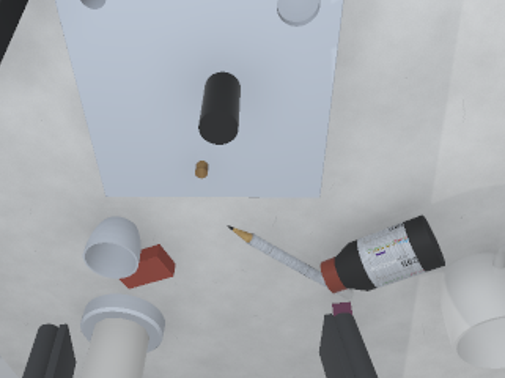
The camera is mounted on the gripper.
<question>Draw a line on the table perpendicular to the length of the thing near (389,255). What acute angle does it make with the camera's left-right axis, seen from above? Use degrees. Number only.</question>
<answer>57</answer>
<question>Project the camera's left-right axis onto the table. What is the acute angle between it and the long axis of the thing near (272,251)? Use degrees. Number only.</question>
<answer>38</answer>
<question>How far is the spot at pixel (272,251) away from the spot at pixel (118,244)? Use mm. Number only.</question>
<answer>136</answer>
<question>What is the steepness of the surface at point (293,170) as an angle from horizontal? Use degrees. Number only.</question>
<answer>0</answer>
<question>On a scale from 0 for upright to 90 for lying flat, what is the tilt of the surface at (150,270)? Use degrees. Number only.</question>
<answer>90</answer>
